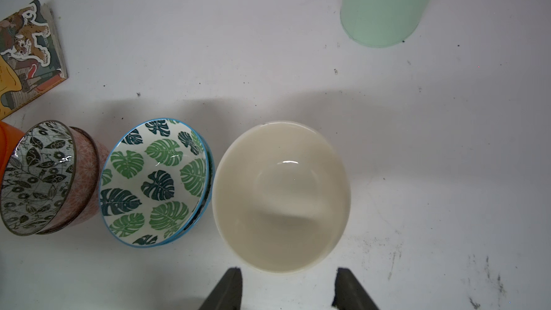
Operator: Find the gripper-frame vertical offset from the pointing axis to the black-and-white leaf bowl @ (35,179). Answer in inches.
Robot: down by 1.9 in
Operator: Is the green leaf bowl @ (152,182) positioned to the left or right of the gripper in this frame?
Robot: left
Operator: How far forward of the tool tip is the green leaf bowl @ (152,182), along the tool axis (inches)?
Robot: approximately 6.1 in
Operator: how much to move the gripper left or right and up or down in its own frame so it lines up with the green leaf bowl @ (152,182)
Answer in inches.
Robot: left by 6.4 in, then down by 1.9 in
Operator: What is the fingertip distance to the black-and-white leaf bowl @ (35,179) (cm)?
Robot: approximately 35.1 cm
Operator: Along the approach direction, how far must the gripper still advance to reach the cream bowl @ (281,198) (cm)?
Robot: approximately 11.8 cm
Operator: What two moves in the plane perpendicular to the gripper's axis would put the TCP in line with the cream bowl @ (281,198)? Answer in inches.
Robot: left by 0.2 in, then down by 1.7 in
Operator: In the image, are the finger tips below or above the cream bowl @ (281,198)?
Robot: below
